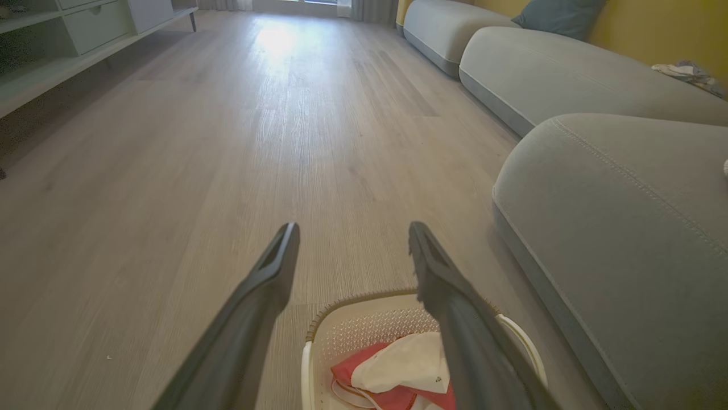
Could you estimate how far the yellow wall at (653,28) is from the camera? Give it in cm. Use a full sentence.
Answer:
From the lens, the yellow wall at (653,28) is about 108.1 centimetres away.
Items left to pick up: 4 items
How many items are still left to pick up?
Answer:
4 items
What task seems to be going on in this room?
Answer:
It looks like clothes or cloths are being collected in a basket.
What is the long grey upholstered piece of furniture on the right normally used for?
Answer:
Sitting or lounging
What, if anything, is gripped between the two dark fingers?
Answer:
Nothing appears to be gripped, as there is a clear gap between the fingers.
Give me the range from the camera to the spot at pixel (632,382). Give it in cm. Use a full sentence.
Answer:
The distance between the lens and the spot at pixel (632,382) is 36.8 centimetres.
